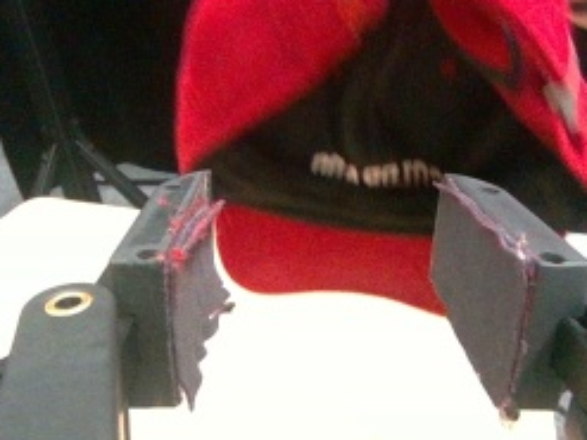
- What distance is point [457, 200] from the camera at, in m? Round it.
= 0.10
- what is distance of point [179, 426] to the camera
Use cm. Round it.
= 38
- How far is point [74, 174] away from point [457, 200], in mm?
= 1641
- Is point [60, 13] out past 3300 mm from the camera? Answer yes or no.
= no
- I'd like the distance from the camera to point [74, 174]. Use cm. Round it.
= 157
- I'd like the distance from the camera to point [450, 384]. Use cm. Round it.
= 40
